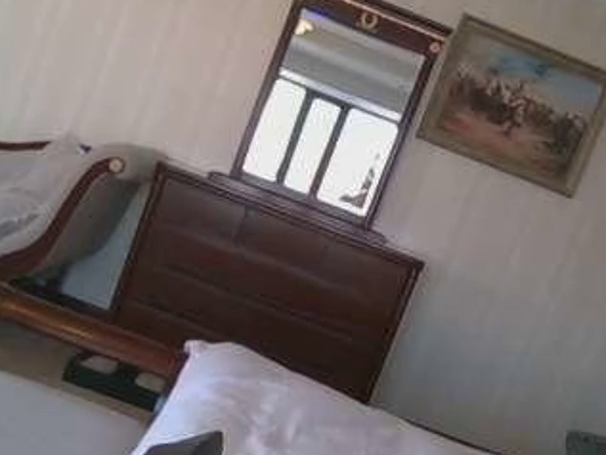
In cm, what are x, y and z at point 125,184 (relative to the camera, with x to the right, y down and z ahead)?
(-72.9, -17.4, 319.1)

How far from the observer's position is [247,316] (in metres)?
3.15

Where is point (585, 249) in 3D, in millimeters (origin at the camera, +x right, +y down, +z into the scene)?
(1365, 106, 3548)

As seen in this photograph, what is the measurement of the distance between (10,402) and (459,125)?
8.450 ft

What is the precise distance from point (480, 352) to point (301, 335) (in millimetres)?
992

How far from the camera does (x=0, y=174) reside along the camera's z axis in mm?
3465

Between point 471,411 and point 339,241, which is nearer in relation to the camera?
point 339,241

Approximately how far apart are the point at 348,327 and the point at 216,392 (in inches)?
70.82

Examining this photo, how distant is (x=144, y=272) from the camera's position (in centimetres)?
314.9

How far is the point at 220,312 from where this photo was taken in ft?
10.34

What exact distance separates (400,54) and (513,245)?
1045 millimetres

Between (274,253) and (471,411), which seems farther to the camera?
(471,411)

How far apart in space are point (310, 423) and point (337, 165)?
7.471 ft

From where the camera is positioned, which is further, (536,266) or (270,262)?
(536,266)

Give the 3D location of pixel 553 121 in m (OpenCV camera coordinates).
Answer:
(1.183, -0.500, 3.516)

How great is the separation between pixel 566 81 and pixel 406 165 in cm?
84.9

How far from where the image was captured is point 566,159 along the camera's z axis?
3.52 m

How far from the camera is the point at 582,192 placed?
3534 millimetres

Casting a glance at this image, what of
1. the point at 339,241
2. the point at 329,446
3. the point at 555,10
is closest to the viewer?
the point at 329,446

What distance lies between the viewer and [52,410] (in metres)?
1.49

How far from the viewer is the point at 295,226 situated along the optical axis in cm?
312.4

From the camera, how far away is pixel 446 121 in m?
3.53

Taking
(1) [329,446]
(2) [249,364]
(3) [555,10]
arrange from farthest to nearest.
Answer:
(3) [555,10], (2) [249,364], (1) [329,446]
